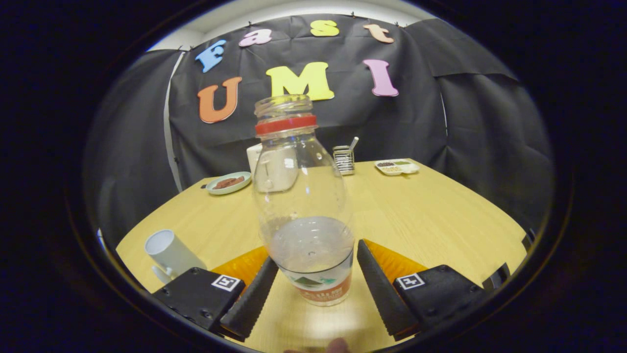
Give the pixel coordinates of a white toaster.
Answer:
(254, 157)

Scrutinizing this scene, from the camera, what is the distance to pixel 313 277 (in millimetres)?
98

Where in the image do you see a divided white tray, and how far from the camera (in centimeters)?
[397, 166], 53.2 centimeters

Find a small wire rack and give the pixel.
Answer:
(344, 159)

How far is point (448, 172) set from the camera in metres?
0.76

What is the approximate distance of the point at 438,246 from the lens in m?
0.19

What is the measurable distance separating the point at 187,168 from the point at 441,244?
52.19 inches

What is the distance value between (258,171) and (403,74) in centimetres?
103.7

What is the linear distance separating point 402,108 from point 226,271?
95.7 cm

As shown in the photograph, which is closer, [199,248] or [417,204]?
[199,248]

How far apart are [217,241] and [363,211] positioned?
1.082 feet

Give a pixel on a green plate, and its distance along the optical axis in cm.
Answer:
(229, 190), 51.4 cm

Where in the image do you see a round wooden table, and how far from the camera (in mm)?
[416, 211], 300 mm

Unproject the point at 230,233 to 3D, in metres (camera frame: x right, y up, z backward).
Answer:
(-0.195, -0.129, -0.304)

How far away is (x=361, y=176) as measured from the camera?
52.7 cm

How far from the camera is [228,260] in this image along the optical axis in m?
0.23

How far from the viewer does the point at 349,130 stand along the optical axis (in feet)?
2.43

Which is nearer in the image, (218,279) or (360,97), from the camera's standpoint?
(218,279)

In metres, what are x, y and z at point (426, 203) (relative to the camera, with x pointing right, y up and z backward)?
(0.258, -0.057, -0.316)

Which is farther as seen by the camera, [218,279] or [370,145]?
[370,145]

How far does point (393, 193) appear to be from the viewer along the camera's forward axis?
0.39 m

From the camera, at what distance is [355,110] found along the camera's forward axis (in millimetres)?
710
